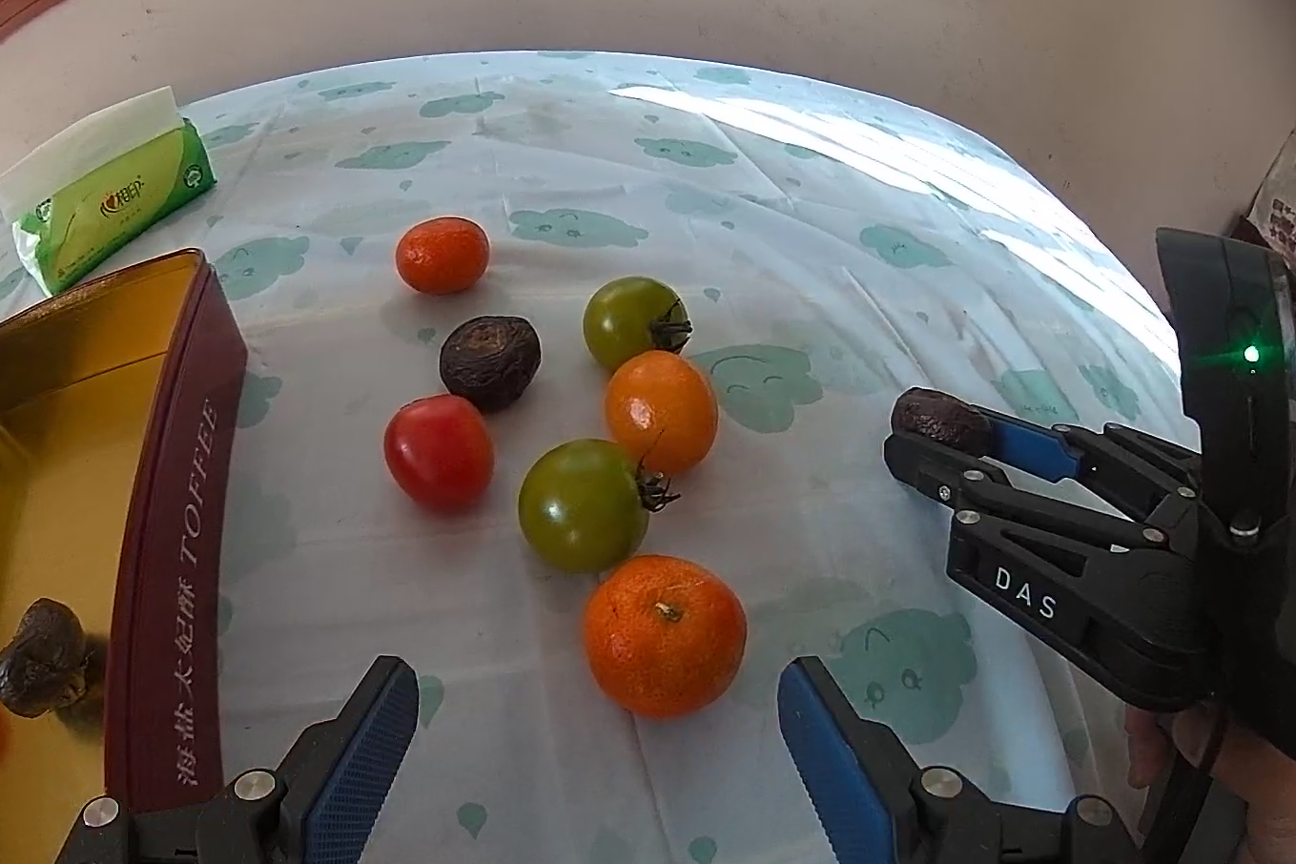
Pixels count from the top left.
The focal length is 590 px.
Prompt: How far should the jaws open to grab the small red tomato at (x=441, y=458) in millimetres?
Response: 30 mm

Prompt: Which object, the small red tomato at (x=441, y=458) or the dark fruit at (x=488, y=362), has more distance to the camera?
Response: The dark fruit

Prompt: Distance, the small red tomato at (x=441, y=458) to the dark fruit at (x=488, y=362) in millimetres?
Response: 41 mm

